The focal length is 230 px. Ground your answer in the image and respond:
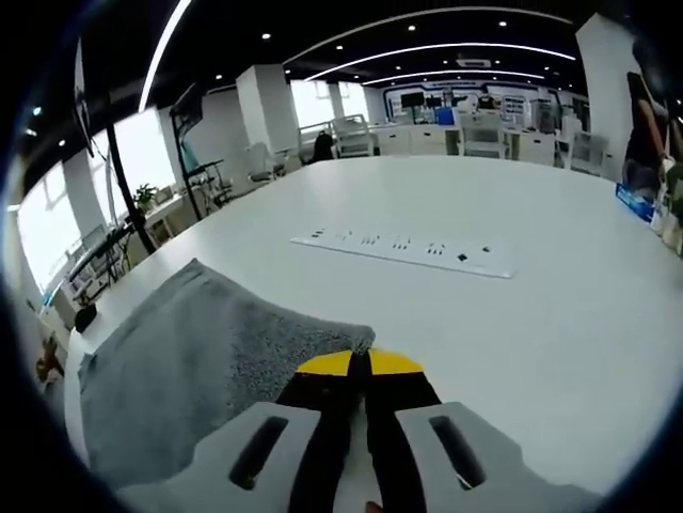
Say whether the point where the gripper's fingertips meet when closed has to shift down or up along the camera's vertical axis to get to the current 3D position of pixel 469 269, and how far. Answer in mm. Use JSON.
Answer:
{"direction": "up", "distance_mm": 36}

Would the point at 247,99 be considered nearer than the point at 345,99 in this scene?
Yes

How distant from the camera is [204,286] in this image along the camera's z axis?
244mm

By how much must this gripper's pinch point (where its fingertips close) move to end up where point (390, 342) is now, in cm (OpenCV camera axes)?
(1.6, 1.4, 3.0)

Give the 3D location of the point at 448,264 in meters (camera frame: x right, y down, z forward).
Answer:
(0.098, 0.015, 0.218)

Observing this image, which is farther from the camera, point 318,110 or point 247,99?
point 318,110

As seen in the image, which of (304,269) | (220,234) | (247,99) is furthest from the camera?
(247,99)

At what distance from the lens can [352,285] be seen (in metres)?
0.22

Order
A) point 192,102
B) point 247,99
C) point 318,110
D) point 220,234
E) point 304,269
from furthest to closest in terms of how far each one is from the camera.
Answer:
1. point 318,110
2. point 247,99
3. point 192,102
4. point 220,234
5. point 304,269

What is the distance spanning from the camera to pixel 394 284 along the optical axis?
210mm

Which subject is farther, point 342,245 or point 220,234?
point 220,234

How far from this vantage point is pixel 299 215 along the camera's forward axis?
41.3 cm

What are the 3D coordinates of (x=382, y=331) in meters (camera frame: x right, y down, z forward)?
(0.023, 0.064, 0.167)

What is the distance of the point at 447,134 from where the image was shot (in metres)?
2.00

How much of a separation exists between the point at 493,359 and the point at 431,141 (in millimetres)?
2456

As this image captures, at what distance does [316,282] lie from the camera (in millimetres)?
235

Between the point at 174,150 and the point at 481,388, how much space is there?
509.8 cm

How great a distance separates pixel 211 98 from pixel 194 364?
5.41m

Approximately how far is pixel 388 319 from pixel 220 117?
5297 millimetres

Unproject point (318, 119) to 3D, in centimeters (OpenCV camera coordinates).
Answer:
(-89.4, -333.8, 505.0)

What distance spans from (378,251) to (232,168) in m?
4.93

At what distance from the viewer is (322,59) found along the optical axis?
383.6 centimetres

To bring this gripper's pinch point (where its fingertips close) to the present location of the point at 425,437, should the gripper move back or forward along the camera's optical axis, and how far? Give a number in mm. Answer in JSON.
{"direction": "back", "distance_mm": 83}

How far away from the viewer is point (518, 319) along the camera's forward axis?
0.464ft

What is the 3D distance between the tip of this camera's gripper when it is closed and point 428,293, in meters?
0.09

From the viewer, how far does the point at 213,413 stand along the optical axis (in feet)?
0.34

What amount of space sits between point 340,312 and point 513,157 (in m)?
2.48
